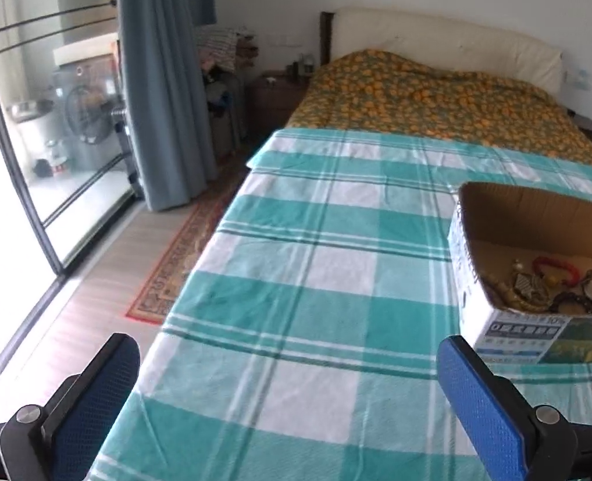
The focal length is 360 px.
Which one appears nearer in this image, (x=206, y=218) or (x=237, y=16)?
(x=206, y=218)

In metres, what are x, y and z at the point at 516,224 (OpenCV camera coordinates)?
(0.297, -0.020, 0.420)

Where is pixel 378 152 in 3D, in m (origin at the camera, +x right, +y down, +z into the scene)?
(0.165, -0.174, 0.686)

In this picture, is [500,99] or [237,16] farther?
[237,16]

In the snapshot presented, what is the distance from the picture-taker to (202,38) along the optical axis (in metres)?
2.040

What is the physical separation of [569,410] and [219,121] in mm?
2237

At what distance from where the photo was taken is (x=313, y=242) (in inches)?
18.31

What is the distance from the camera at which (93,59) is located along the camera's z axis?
1.890 meters

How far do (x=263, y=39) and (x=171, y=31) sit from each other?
1005 millimetres

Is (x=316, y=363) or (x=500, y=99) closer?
(x=316, y=363)

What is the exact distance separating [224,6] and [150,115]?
1253mm

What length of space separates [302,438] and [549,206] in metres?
0.411

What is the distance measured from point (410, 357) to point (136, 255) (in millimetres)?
1556

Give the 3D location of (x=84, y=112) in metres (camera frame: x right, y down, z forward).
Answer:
(-1.404, -0.849, 1.981)

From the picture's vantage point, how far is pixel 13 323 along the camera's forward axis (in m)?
1.179

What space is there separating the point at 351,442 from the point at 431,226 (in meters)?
0.331

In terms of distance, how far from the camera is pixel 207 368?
0.318 metres

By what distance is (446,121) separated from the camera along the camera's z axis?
164.8 centimetres

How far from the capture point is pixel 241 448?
25.5 cm

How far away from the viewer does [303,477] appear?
23.6 cm

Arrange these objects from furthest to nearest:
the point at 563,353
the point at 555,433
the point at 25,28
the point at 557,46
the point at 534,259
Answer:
the point at 557,46, the point at 25,28, the point at 534,259, the point at 563,353, the point at 555,433

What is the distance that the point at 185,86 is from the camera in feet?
5.450

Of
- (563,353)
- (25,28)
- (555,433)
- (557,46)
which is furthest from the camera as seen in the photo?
(557,46)
